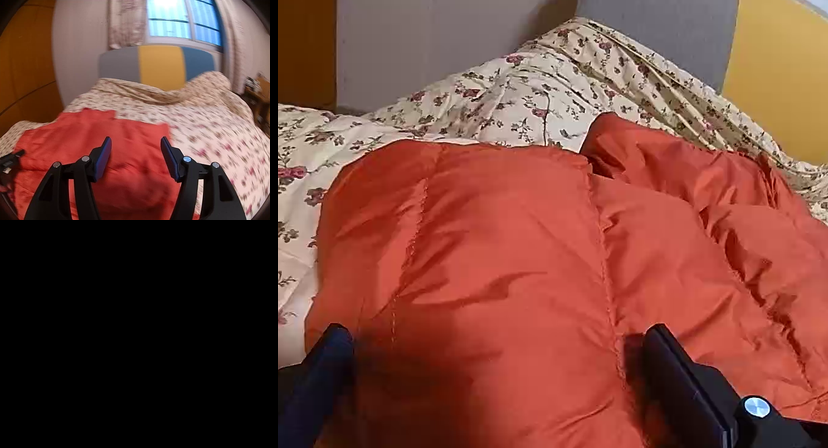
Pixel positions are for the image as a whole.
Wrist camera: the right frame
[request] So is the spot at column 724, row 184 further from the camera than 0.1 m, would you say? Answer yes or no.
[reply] yes
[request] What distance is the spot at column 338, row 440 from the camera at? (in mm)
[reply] I'd estimate 79 mm.
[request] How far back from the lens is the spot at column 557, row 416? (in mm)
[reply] Close to 86 mm.
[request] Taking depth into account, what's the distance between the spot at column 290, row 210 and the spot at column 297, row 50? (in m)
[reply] Around 1.229 m.
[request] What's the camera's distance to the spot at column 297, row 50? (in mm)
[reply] Around 993 mm.
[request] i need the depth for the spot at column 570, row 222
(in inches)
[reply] It's roughly 5.7 in from the lens.
